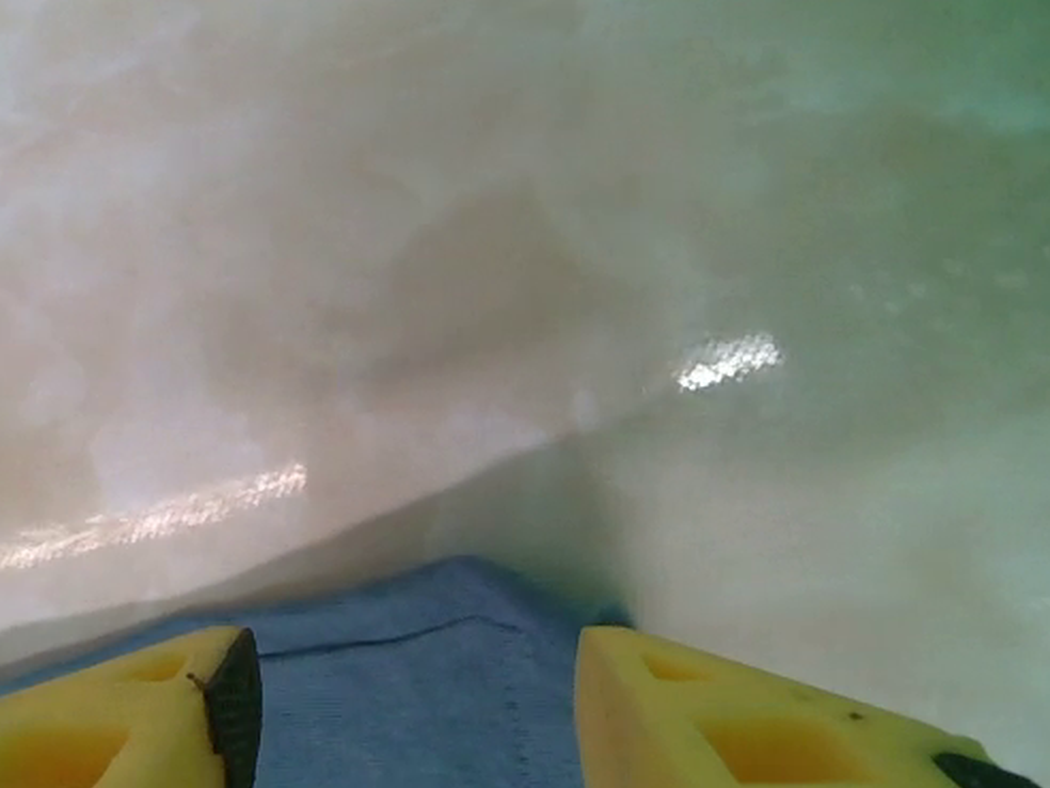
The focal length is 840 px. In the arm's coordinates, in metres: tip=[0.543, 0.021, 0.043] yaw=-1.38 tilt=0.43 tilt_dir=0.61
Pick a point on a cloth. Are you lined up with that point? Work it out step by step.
Cloth: pixel (417, 690)
Spot straight below the gripper: (451, 581)
Offset right in the picture: about -0.005 m
Offset up in the picture: about -0.017 m
Picture right, in the arm's axes = (cos(yaw), sin(yaw)) = (cos(-1.38), sin(-1.38)) = (0.190, -0.982)
Picture up, in the arm's axes = (-sin(yaw), cos(yaw)) = (0.982, 0.190)
Move = offset right * picture right + offset up * picture up = -0.005 * (0.190, -0.982) + (-0.017) * (0.982, 0.190) = (-0.018, 0.002) m
New position = tip + move = (0.543, 0.021) + (-0.018, 0.002) = (0.525, 0.023) m
Distance to move = sqrt((-0.018)^2 + 0.002^2) = 0.018 m
Lined up (within 0.02 m)? 0.018 < 0.02, so yes
